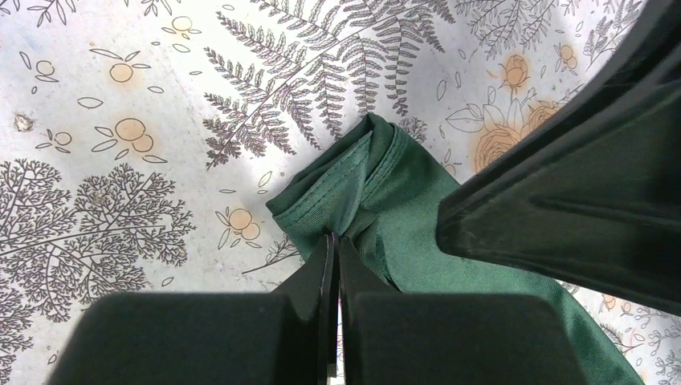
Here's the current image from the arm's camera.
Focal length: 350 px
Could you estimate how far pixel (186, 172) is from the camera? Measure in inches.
6.0 inches, roughly.
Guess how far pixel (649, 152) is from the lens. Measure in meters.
The depth is 0.090 meters.
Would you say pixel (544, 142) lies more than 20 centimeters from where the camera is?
no
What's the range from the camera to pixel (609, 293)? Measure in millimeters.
About 101 millimeters from the camera.
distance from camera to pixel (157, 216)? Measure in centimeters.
Approximately 14.9 centimeters.
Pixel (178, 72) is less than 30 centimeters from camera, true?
yes
